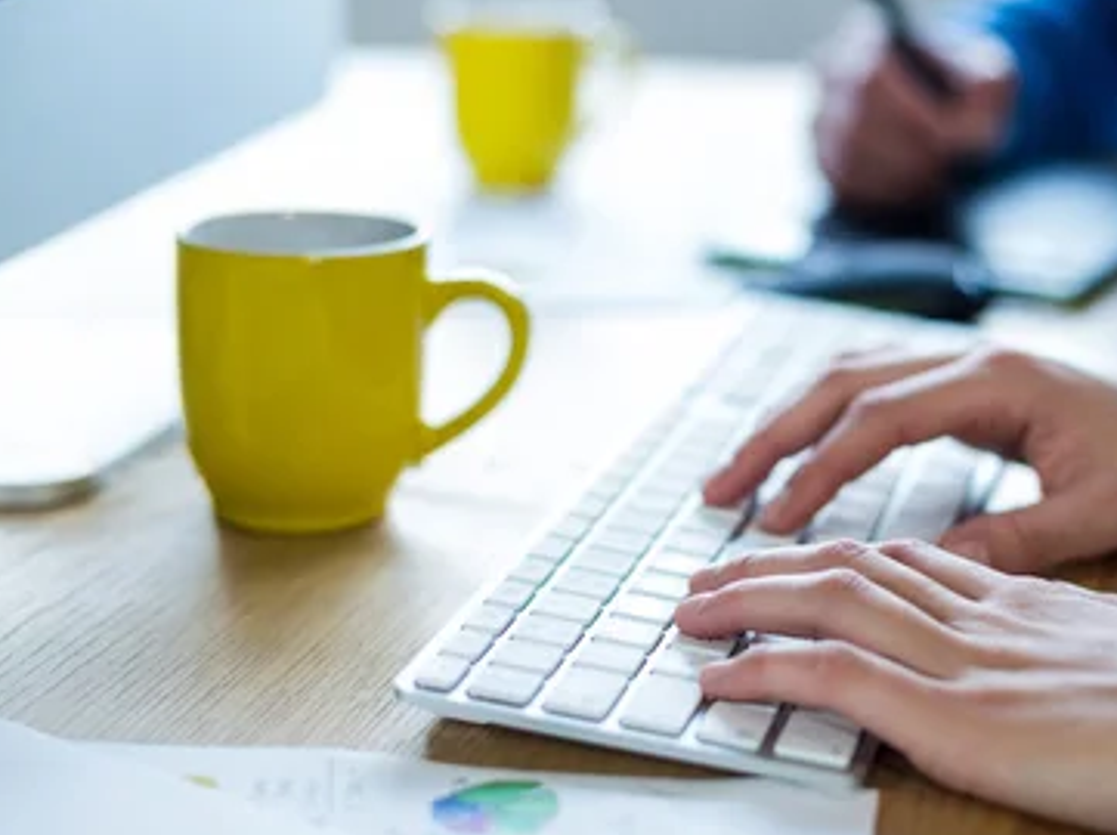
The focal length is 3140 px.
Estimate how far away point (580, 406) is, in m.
1.19
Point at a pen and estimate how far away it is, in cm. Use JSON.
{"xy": [889, 4], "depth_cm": 155.3}
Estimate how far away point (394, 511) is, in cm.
108.5
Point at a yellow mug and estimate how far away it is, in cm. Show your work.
Location: (317, 363)
Edges: (255, 530), (369, 218)
Size in the image = √((369 − 255)² + (530 − 218)²) = 332 px
Physical size ≈ 11.0 cm
Distance from the camera = focal length × physical size / size in the image = 3140 × 11.0 / 332 = 104.0 cm
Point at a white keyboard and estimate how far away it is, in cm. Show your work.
Location: (648, 555)
Edges: (481, 722), (963, 338)
Size in the image = √((963 − 481)² + (722 − 338)²) = 616 px
Physical size ≈ 18.8 cm
Distance from the camera = focal length × physical size / size in the image = 3140 × 18.8 / 616 = 95.8 cm
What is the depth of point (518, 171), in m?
1.53
